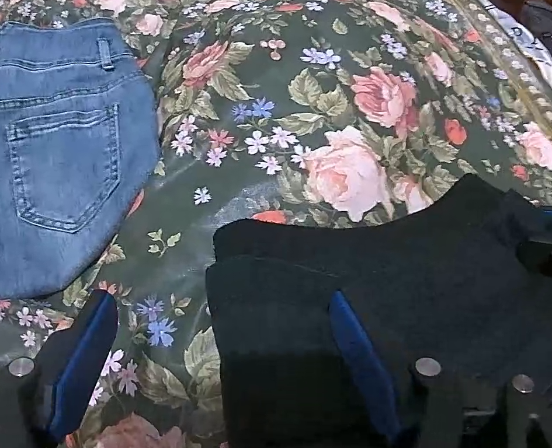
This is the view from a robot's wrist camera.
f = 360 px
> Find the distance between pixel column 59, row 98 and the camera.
Its depth is about 30.5 centimetres.
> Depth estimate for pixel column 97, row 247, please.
It's roughly 25.4 centimetres from the lens.
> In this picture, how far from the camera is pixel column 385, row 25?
I'd say 27.5 centimetres.
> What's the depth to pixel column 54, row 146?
Estimated at 28.9 centimetres.
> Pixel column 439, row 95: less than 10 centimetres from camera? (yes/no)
No.
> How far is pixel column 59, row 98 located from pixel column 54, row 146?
6.1 centimetres or so.
